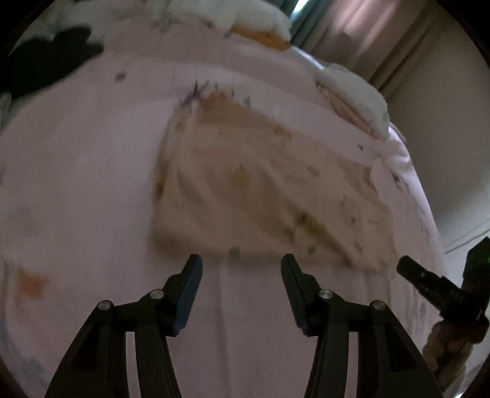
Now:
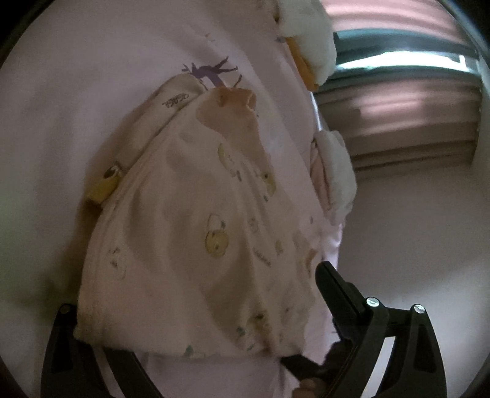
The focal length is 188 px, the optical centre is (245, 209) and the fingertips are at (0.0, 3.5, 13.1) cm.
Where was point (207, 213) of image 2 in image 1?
[226, 166]
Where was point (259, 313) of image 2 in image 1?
[302, 215]
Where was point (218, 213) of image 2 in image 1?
[235, 163]
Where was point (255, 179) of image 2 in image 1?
[268, 137]
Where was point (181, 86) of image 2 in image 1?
[179, 116]
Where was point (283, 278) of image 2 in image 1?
[330, 192]
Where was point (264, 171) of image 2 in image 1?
[272, 129]
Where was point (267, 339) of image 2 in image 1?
[334, 245]
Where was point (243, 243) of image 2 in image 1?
[262, 172]
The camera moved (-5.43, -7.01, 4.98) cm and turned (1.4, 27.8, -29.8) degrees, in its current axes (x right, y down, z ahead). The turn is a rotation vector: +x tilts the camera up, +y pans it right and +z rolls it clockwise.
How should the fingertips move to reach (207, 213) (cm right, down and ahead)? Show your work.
In image 1: (226, 166)
Lens distortion: small
Corrected for the turn = (226, 166) rotated by (-1.4, -27.8, 29.8) degrees = (155, 135)
Parallax in y = 135 − 213 = -78 px
Pixels from centre = 135 − 209 = -74 px
Depth = (focal length × move down − pixels from centre × move ahead) / parallax = (188 × (-7.01) − (-74) × 4.98) / (-78) = (-1317.88 − (-368.52)) / (-78) = -949.36 / (-78) = 12.2 cm
Right of the camera = (x − centre x) × depth / focal length = (207 − 245) × 12.2 / 188 = -2.5 cm
Down from the camera = (y − centre y) × depth / focal length = (213 − 209) × 12.2 / 188 = 0.3 cm
From the fingertips = (right, down, depth) − fingertips = (-2.5, 0.3, 12.2) − (0.0, 3.5, 13.1) = (-2.5, -3.2, -0.9) cm
Between the fingers? no
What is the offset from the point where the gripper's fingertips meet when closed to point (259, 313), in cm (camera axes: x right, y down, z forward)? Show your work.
In image 1: (302, 215)
Lens distortion: too large to triangulate
Estimated depth ≈ 14.0 cm
Right of the camera ≈ 1.1 cm
Down from the camera ≈ 8.8 cm
From the fingertips = (right, down, depth) − fingertips = (1.1, 8.8, 14.0) − (0.0, 3.5, 13.1) = (1.1, 5.3, 0.9) cm
Between the fingers? no
